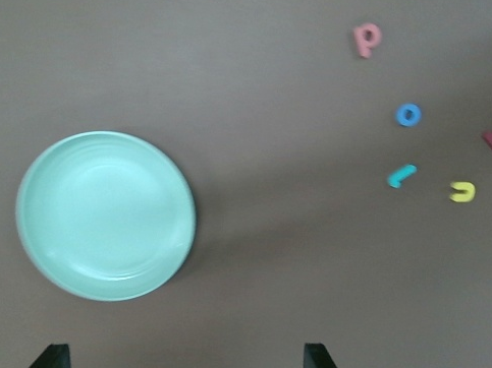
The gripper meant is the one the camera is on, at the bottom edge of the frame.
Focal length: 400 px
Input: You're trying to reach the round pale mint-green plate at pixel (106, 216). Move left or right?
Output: Left
